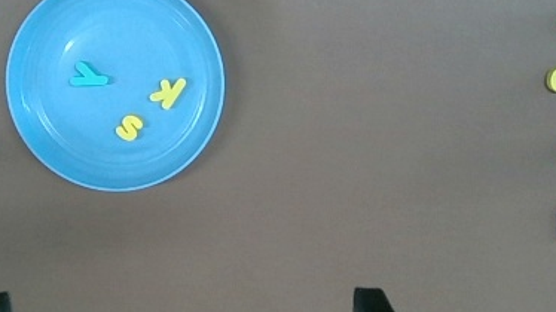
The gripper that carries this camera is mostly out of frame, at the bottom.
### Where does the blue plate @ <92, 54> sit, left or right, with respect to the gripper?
left

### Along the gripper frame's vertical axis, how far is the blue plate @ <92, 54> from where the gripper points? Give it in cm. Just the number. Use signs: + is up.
5.7

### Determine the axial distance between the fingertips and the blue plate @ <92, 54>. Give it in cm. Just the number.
37.9

